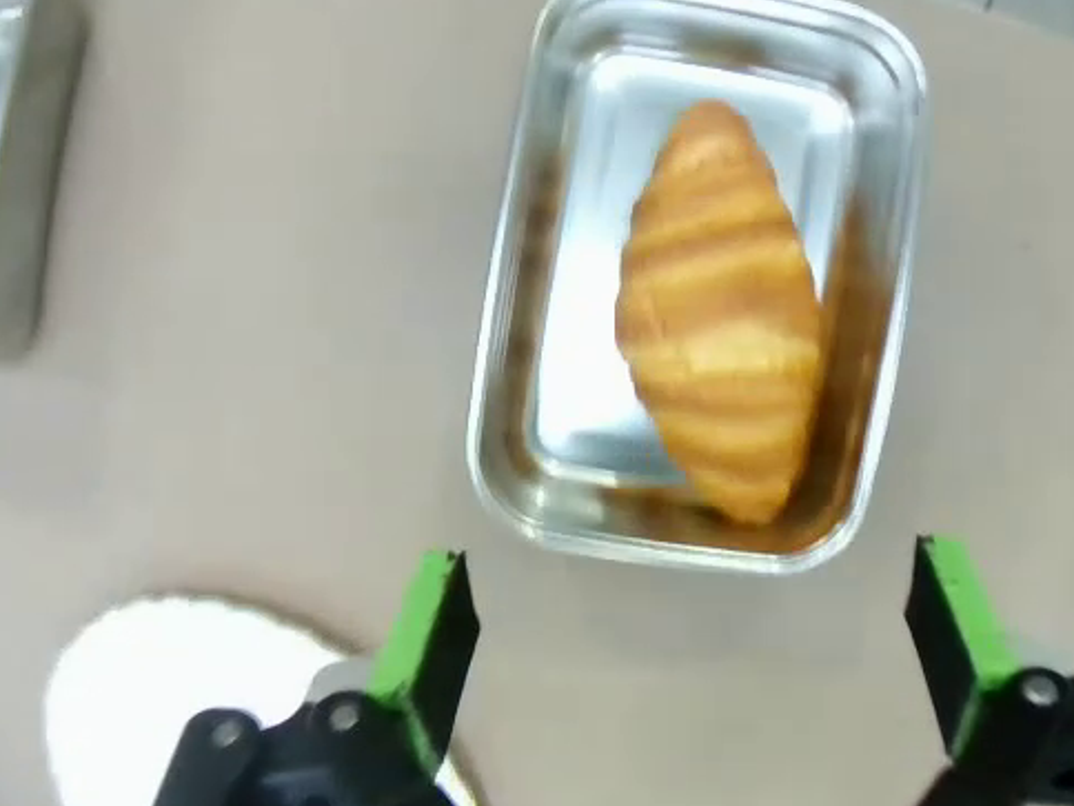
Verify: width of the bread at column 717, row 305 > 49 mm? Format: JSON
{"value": true}

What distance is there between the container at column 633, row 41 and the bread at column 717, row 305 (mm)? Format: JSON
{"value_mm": 107}

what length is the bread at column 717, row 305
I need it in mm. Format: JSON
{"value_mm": 127}

